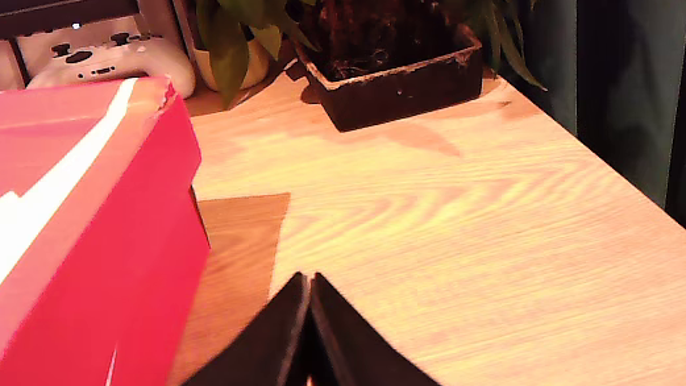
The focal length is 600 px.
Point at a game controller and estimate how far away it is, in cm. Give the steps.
Pixel: (134, 55)
Endpoints: (53, 59), (192, 67)
Span in pixels = √((192 - 53)² + (67 - 59)²) = 139 px
Real span ≈ 13.5 cm
Depth = focal length × real span / span in pixels = 600 × 13.5 / 139 = 58.3 cm
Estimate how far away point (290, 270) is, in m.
0.33
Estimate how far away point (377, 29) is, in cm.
49.1
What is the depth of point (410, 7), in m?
0.49
